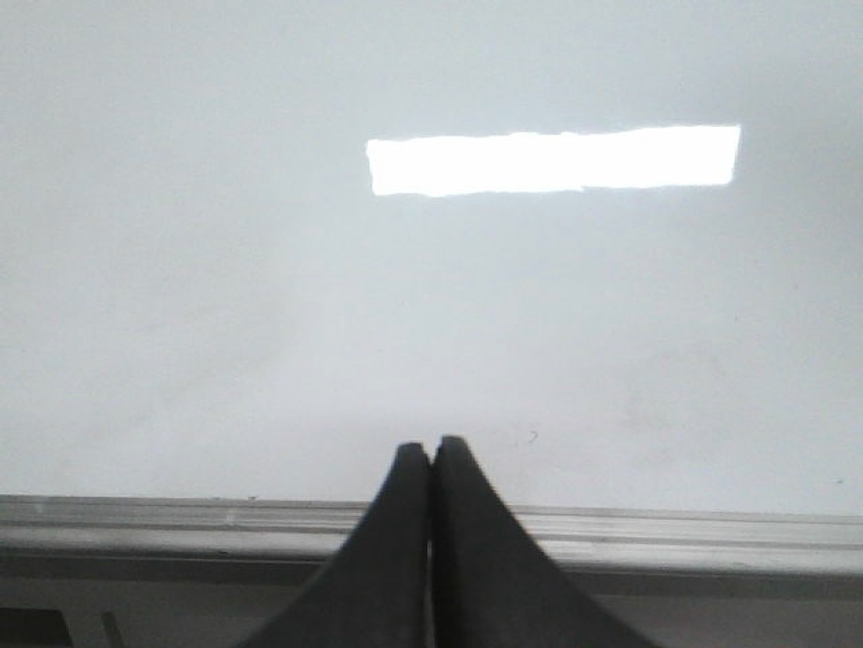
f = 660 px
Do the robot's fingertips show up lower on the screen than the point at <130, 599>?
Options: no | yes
no

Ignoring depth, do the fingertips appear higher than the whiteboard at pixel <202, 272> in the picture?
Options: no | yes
no

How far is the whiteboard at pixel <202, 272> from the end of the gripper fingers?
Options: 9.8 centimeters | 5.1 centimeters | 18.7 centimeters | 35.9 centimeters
18.7 centimeters

